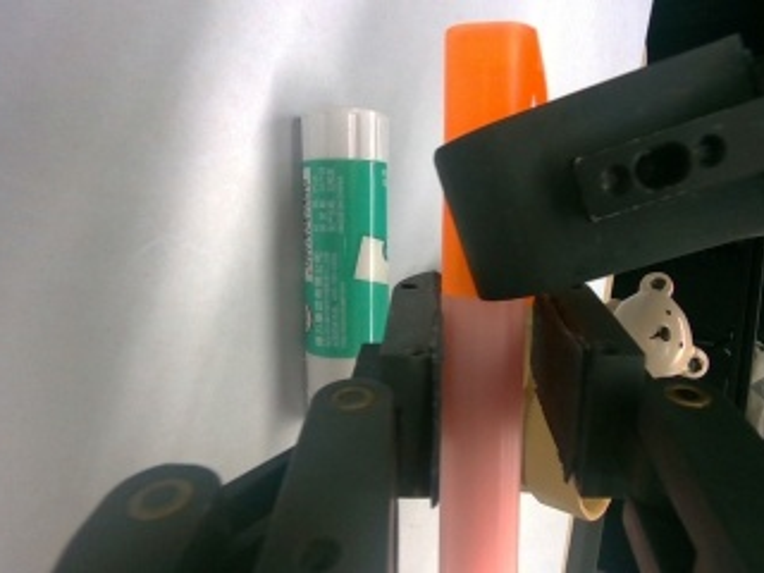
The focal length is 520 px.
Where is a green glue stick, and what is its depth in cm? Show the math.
Pixel: (344, 134)
Edges: (306, 253), (385, 253)
Size in pixels = 385 - 306 = 79 px
Actual size: about 2.2 cm
Depth = focal length * actual size / size in pixels = 520 * 2.2 / 79 = 14.5 cm
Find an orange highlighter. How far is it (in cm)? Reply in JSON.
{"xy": [495, 87], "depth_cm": 7.6}
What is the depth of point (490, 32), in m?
0.076
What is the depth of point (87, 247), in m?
0.108
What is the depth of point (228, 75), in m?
0.132
